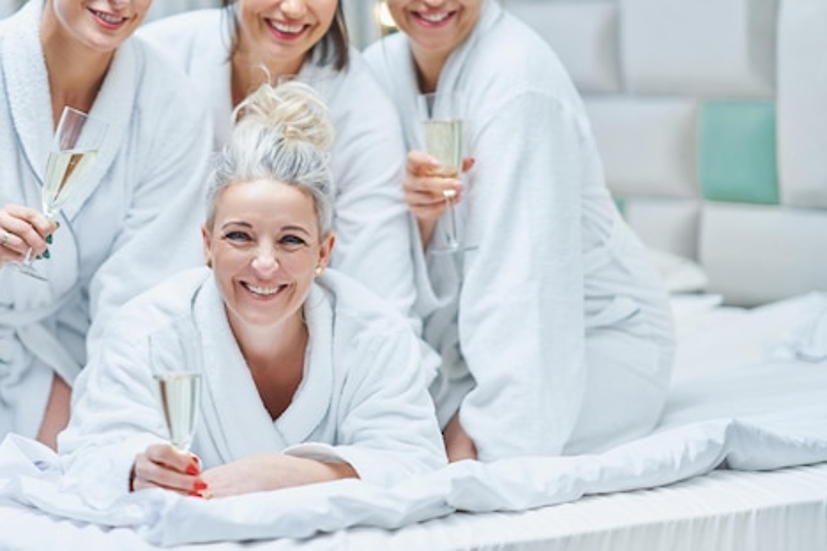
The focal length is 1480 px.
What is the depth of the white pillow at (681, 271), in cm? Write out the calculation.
Opposite edges: (649, 255), (708, 278)
True size ≈ 15.4 cm
Size in pixels = √((708 − 649)² + (278 − 255)²) = 63 px
Depth = focal length × true size ÷ size in pixels = 1480 × 15.4 ÷ 63 = 361.8 cm
